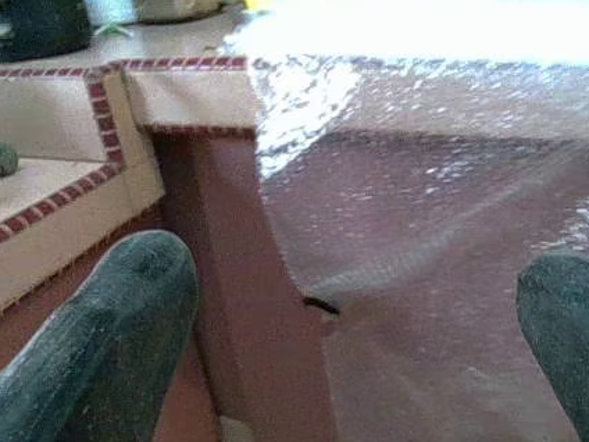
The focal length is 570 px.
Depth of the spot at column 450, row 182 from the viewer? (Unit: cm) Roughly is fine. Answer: 55 centimetres
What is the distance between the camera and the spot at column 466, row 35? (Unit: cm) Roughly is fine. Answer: 50 centimetres
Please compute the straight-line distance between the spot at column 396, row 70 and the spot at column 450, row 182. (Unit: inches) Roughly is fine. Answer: 5 inches
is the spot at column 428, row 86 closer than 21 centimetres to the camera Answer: no
